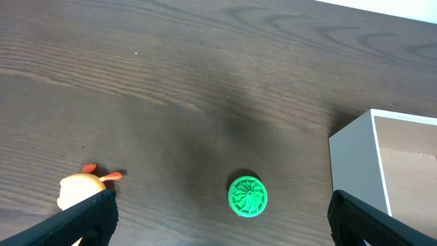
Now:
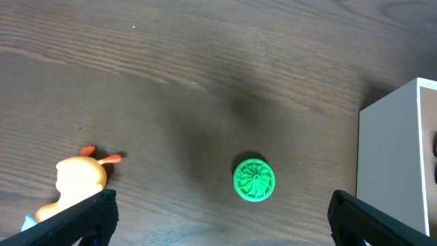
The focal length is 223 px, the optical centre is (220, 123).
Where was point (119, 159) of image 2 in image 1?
[120, 176]
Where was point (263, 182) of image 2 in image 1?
[256, 198]
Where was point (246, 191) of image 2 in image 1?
[240, 207]
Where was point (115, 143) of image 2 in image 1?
[116, 161]
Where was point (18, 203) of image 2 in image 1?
[18, 221]
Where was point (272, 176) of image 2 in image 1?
[265, 193]
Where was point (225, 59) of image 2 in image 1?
[220, 83]
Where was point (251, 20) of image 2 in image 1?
[244, 48]
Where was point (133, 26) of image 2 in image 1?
[135, 53]
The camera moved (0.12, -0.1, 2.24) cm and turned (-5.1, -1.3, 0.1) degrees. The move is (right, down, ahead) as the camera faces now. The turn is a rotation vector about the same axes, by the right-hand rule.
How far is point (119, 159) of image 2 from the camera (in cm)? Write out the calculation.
Same point in image 1: (120, 176)
Lens distortion: small
With the camera's turn undone = (120, 176) rotated by (5.1, 1.3, -0.1) degrees = (128, 155)
Parallax in x = 128 - 119 = 9 px, too small to triangulate
Depth: about 28.2 cm
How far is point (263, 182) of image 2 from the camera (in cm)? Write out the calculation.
Same point in image 1: (256, 198)
Lens distortion: small
With the camera's turn undone = (256, 198) rotated by (5.1, 1.3, -0.1) degrees = (260, 177)
Parallax in y = 177 - 182 = -5 px, too small to triangulate
Depth: about 27.1 cm
